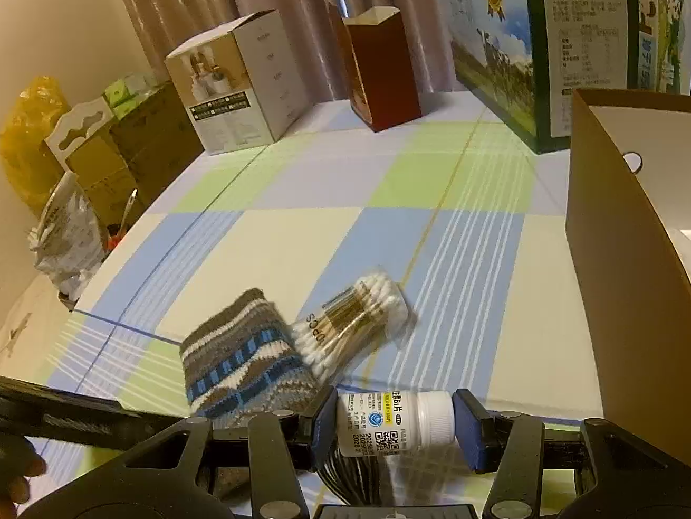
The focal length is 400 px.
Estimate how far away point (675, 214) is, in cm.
24.4
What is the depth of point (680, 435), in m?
0.094
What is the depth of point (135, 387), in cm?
27.7
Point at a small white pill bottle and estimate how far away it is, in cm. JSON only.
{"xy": [396, 424], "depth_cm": 13.3}
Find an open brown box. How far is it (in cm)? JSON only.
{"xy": [655, 280], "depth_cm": 11.8}
